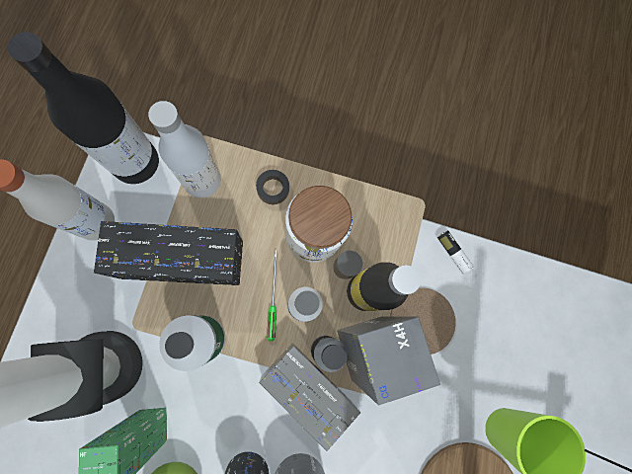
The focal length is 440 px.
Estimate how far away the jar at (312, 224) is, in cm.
55.8
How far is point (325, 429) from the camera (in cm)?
57.9
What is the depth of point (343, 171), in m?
1.42
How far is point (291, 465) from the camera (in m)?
0.59
